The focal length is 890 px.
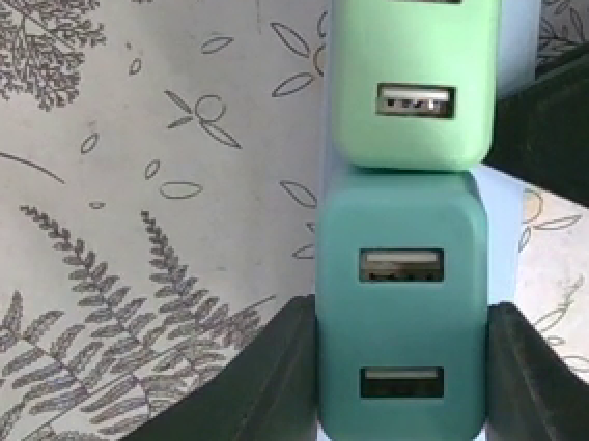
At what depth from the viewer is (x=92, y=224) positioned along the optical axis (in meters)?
0.22

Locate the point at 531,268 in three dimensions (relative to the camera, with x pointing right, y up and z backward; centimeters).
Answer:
(6.0, -1.2, -21.8)

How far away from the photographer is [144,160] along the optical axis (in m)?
0.22

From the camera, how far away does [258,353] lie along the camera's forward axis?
0.12m

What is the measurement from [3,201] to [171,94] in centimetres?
4.8

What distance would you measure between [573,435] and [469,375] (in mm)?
47

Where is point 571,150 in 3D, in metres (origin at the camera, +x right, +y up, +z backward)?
(0.054, 0.014, -0.167)

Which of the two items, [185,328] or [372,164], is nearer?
[372,164]

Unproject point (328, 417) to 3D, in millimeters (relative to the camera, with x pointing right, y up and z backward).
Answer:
(6, -30, -135)

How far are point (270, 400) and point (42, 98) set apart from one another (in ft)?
0.45

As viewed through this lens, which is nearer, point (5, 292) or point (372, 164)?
point (372, 164)

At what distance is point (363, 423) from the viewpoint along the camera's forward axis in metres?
0.14

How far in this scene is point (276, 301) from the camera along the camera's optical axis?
22.4cm

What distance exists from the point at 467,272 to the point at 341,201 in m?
0.02

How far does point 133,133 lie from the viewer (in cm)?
21.8

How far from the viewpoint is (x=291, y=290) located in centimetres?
22.3

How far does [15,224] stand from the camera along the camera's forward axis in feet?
0.73

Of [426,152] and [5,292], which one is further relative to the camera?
[5,292]

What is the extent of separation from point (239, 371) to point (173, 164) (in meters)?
0.11

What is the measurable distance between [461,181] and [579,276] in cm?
9.7

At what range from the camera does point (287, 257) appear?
0.726ft
